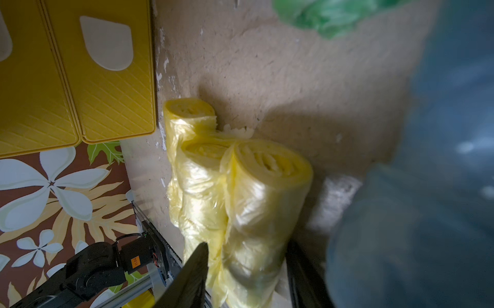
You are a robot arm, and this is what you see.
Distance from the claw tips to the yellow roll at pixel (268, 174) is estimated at 5.3 cm.
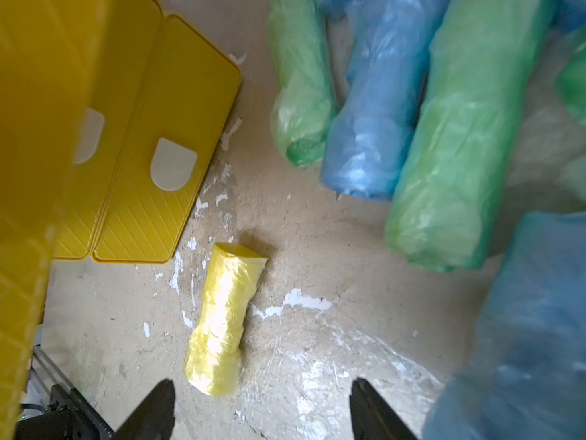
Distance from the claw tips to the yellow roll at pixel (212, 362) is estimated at 10.6 cm.
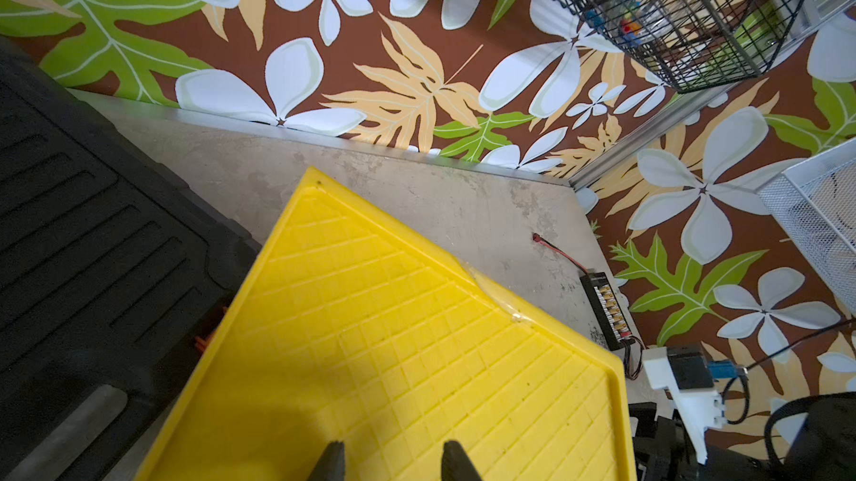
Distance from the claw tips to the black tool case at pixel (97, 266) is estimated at 22.5 cm.
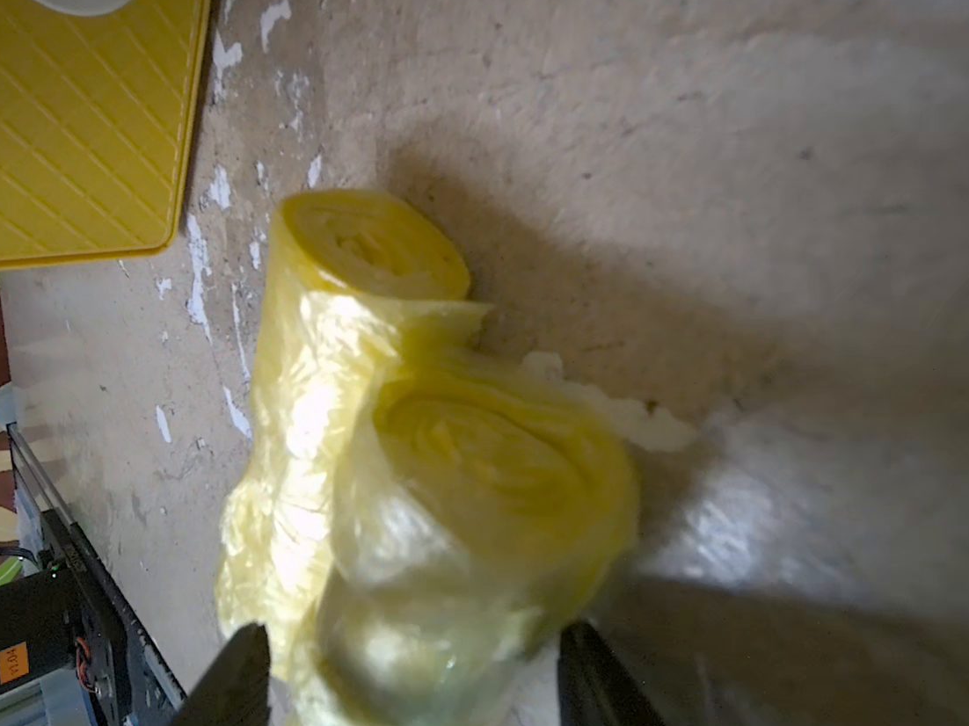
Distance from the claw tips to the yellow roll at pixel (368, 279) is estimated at 5.7 cm.
